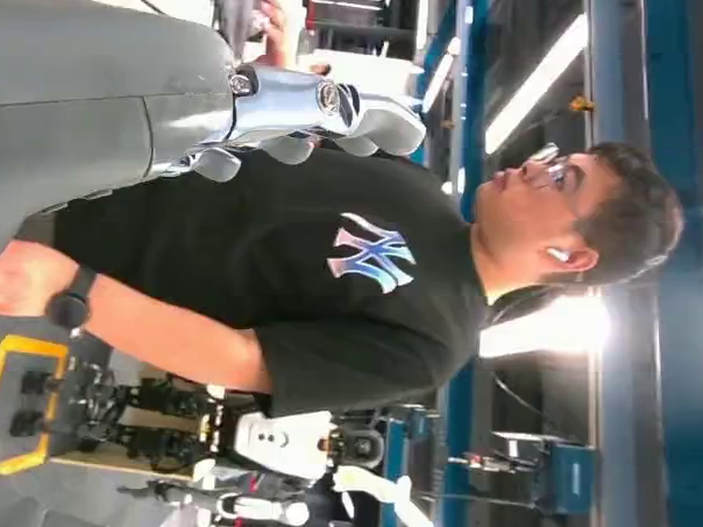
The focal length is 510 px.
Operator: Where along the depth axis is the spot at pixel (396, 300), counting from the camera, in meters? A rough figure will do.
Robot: I'd say 0.67 meters.
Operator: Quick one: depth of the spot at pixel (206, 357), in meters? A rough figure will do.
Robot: 0.59 meters, roughly.
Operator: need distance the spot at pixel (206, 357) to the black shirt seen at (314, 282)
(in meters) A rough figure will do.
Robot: They're about 0.17 meters apart.
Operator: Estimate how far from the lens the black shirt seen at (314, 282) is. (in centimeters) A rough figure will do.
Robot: It's roughly 67 centimeters from the lens.
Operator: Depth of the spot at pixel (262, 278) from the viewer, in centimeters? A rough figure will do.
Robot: About 67 centimeters from the camera.
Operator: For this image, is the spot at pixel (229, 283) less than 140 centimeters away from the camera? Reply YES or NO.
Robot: YES.
